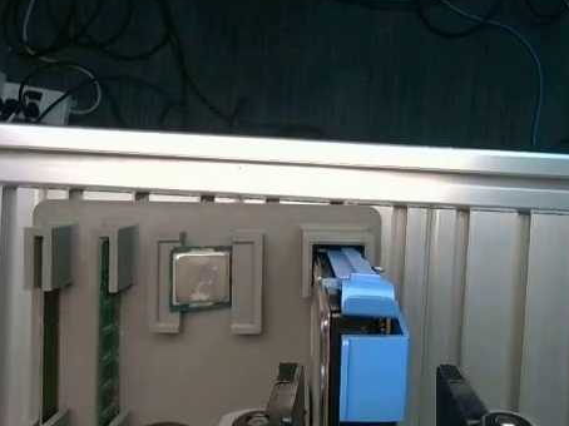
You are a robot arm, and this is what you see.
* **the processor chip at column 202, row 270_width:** 3.3cm
